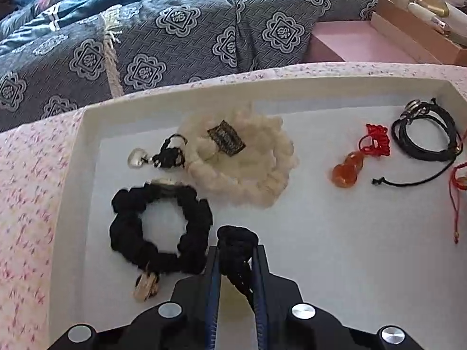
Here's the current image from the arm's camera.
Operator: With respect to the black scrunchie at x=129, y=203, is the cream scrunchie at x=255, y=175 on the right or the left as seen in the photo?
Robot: right
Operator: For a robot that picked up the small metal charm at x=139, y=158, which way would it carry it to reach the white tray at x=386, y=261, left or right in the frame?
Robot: right
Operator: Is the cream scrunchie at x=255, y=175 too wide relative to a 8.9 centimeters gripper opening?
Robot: no
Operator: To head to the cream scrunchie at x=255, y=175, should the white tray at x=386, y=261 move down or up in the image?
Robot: up
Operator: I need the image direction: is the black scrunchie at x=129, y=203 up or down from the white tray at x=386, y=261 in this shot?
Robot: up
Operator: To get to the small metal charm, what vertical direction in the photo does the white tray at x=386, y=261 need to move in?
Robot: up
